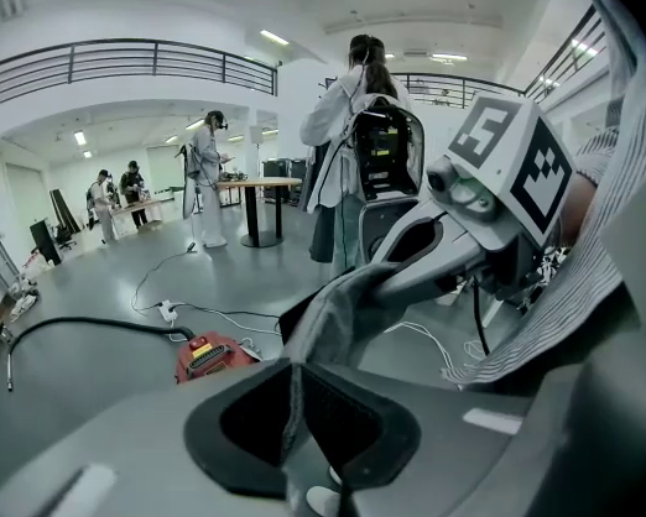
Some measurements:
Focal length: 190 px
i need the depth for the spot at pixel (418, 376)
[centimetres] roughly 88.4 centimetres
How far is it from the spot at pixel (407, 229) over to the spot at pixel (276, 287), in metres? roughly 1.394 metres
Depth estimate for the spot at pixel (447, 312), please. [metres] roughly 1.377 metres
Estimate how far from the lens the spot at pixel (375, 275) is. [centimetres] roughly 16.7 centimetres
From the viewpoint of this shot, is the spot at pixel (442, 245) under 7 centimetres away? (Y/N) N
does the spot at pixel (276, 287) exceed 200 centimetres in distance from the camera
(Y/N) N
